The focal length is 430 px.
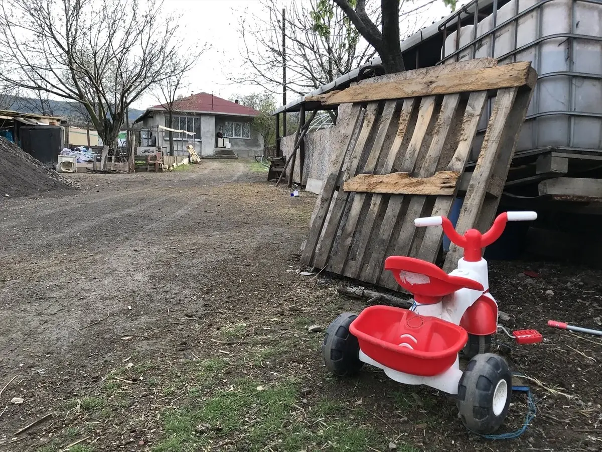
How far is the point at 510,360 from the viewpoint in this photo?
2.69 meters

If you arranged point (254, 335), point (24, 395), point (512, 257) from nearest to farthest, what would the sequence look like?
point (24, 395) → point (254, 335) → point (512, 257)

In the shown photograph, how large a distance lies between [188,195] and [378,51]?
7.47 m

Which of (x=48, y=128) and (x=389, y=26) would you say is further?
(x=48, y=128)

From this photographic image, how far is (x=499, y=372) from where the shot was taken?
1.96 meters

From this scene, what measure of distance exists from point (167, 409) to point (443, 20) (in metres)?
5.31

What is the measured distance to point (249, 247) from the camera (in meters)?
5.59

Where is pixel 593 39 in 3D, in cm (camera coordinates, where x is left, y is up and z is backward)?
(-227, 145, -338)

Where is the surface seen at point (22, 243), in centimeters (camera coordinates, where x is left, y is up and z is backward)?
(382, -24, -595)

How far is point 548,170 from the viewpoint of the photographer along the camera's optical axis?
3.33m

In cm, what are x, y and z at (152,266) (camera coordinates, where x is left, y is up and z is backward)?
(163, -44, -478)

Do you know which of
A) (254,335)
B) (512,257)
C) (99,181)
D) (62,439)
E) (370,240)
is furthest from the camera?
(99,181)

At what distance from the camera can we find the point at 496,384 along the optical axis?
193cm

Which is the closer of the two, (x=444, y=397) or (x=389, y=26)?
(x=444, y=397)

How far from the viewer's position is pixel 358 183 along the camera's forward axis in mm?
4113

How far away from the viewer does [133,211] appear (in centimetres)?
872

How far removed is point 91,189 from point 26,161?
6.18 feet

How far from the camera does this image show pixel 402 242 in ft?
12.1

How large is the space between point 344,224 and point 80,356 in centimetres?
254

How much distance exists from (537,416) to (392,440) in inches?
30.6

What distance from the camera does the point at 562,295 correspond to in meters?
3.77

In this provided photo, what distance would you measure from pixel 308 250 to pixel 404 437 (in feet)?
8.89

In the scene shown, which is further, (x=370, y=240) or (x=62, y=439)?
(x=370, y=240)
